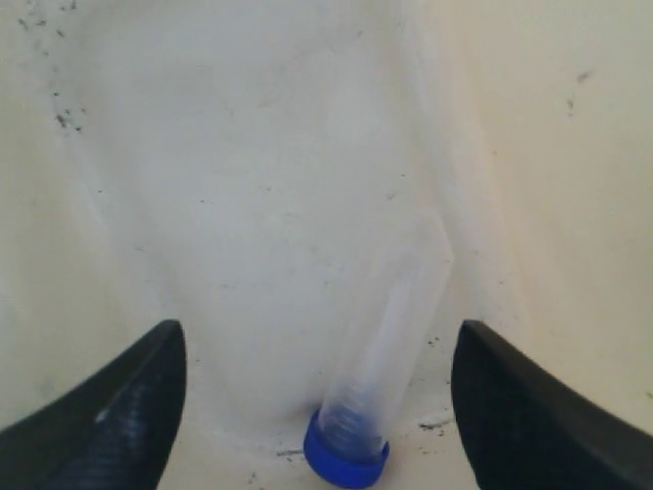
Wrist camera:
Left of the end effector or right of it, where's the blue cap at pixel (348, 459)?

Right

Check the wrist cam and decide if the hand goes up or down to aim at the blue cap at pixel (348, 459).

Down

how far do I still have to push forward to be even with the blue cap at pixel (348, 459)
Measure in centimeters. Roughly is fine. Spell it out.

Five centimetres

